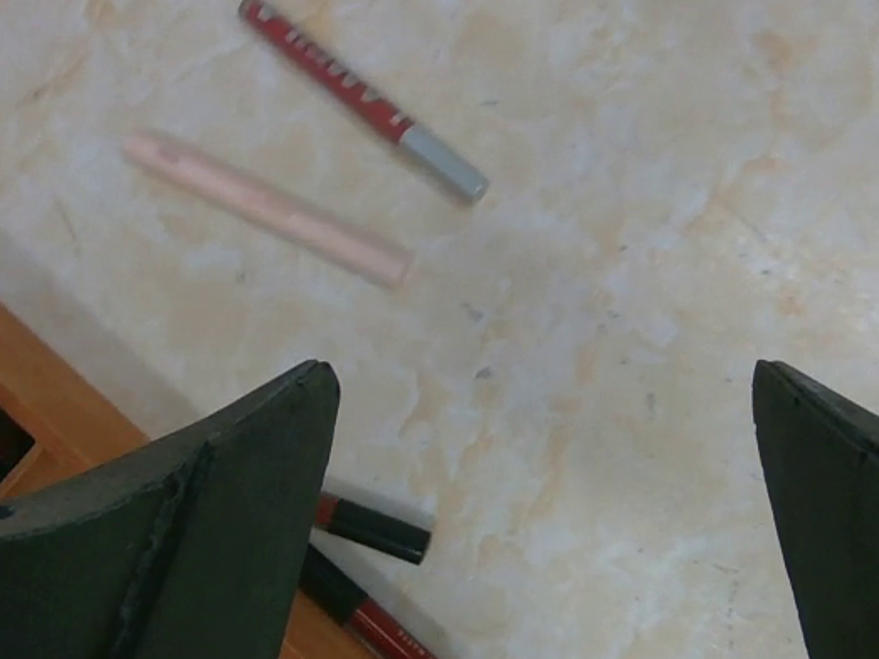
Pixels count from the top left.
Question: What forward advance puts the fingertips level with the slim pink pencil at (343,242)?
Answer: 0.127 metres.

Question: Are my finger tips less than 0.4 metres off from the slim red-and-silver makeup tube at (378,111)? Write 1 for yes and 0 for no.
Answer: 1

Question: To center the gripper on the slim pink pencil at (343,242), go left or right?
Answer: Left.

